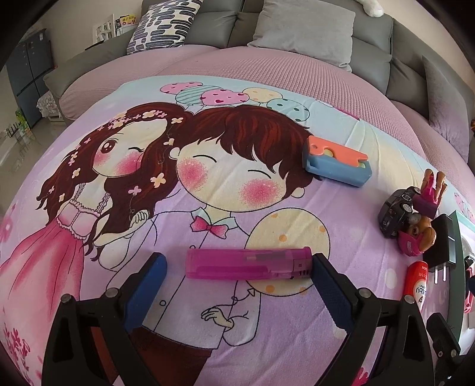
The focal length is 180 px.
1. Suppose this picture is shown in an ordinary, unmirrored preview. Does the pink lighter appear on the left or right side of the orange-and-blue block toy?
Left
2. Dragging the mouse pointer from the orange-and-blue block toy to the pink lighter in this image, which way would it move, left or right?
Left
